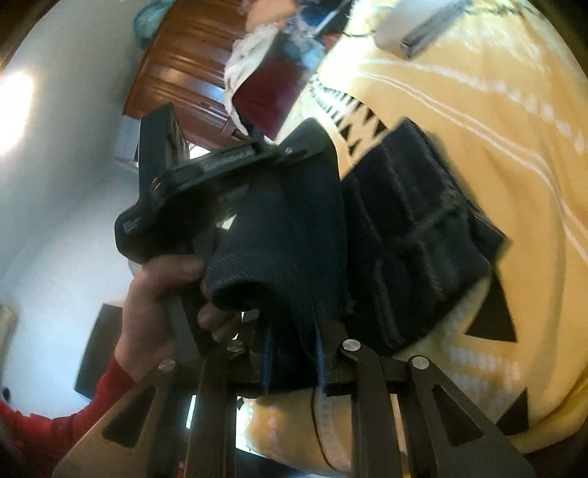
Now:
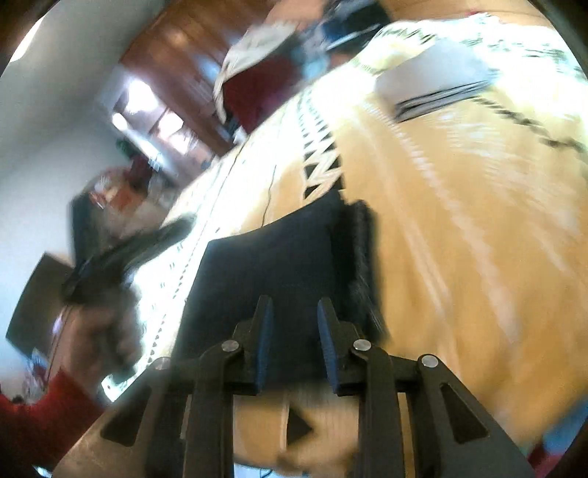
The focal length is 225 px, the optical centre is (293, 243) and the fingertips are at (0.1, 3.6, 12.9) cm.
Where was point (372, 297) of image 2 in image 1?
[466, 200]
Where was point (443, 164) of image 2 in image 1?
[470, 65]
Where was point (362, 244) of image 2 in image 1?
[431, 153]
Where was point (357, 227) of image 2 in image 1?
[420, 142]
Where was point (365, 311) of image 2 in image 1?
[467, 214]
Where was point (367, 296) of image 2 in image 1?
[462, 199]
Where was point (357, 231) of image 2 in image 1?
[422, 145]
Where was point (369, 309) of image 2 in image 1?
[471, 210]
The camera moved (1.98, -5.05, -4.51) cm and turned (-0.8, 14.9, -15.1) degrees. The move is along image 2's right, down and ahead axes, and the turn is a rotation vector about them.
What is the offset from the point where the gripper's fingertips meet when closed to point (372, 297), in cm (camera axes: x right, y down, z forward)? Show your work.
Same point in image 1: (466, 200)
Lens distortion: large, but it has little effect on this depth
Corrected for the turn = (466, 200) rotated by (0.8, -14.9, 15.1) degrees = (392, 236)
Shift in y = 236 - 297 = -61 px
Pixels from centre = 236 - 243 = -7 px
Depth = (focal length * move down - pixels from centre * move ahead) / shift = (225 * (-5.05) - (-7) * (-4.51)) / (-61) = (-1136.25 - 31.57) / (-61) = -1167.82 / (-61) = 19.1 cm
Right of the camera ~ 7.2 cm
Down from the camera ~ 4.9 cm
From the fingertips = (right, down, depth) - fingertips = (7.2, 4.9, 19.1) - (0.1, 3.6, 12.9) = (7.1, 1.3, 6.2) cm
Would closing now pinch that exact spot? no
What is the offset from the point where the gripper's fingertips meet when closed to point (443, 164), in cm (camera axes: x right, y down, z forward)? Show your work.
Same point in image 1: (470, 65)
Lens distortion: too large to triangulate
Depth ~ 23.0 cm
Right of the camera ~ 19.4 cm
Down from the camera ~ -10.2 cm
From the fingertips = (right, down, depth) - fingertips = (19.4, -10.2, 23.0) - (0.1, 3.6, 12.9) = (19.3, -13.8, 10.1) cm
Would closing now pinch that exact spot? no
